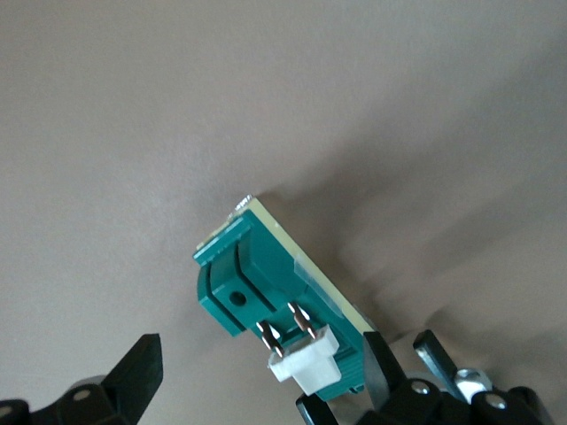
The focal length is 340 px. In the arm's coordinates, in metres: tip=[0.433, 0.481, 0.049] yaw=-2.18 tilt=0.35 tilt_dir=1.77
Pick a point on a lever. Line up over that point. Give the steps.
Lever: pixel (309, 363)
Where the gripper would land: (270, 321)
Offset right in the image ≈ 0.022 m
Offset up in the image ≈ -0.019 m
Image right, in the arm's axes = (cos(yaw), sin(yaw)) = (cos(-2.18), sin(-2.18)) = (-0.572, -0.820)
Image up, in the arm's axes = (-sin(yaw), cos(yaw)) = (0.820, -0.572)
Move = offset right · image right + offset up · image up = 0.022 · (-0.572, -0.820) + (-0.019) · (0.820, -0.572) = (-0.028, -0.007) m
Target = tip + move = (0.433, 0.481) + (-0.028, -0.007) = (0.405, 0.474) m
Length of the move = √((-0.028)² + (-0.007)²) = 0.029 m
Lined up before the move (within 0.02 m)? 0.029 ≥ 0.02, so no
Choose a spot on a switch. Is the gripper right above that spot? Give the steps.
Switch: pixel (266, 282)
Where the gripper would land: (270, 321)
Offset right in the image ≈ 0.001 m
Offset up in the image ≈ 0.027 m
Image right, in the arm's axes = (cos(yaw), sin(yaw)) = (cos(-2.18), sin(-2.18)) = (-0.572, -0.820)
Image up, in the arm's axes = (-sin(yaw), cos(yaw)) = (0.820, -0.572)
Move = offset right · image right + offset up · image up = 0.001 · (-0.572, -0.820) + 0.027 · (0.820, -0.572) = (0.022, -0.016) m
Target = tip + move = (0.433, 0.481) + (0.022, -0.016) = (0.455, 0.465) m
Length of the move = √(0.022² + (-0.016)²) = 0.027 m
Lined up (within 0.02 m)? 0.027 ≥ 0.02, so no
